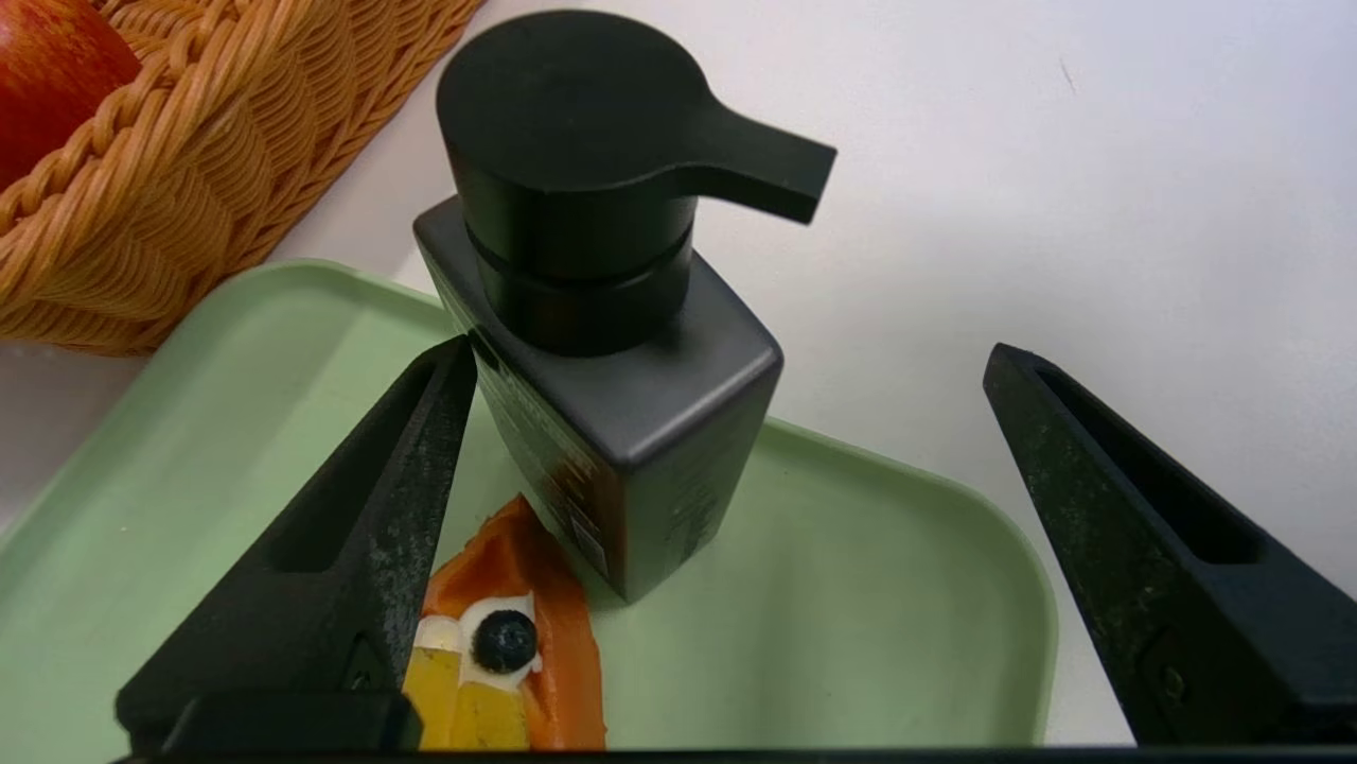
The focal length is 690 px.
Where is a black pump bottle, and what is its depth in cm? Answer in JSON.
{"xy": [627, 403], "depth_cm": 9.6}
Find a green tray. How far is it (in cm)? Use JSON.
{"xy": [847, 594], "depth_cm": 18.7}
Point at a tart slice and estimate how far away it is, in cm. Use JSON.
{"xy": [530, 636], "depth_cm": 14.0}
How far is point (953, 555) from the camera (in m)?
0.19
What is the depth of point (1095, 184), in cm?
25.0
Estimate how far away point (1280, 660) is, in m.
0.06
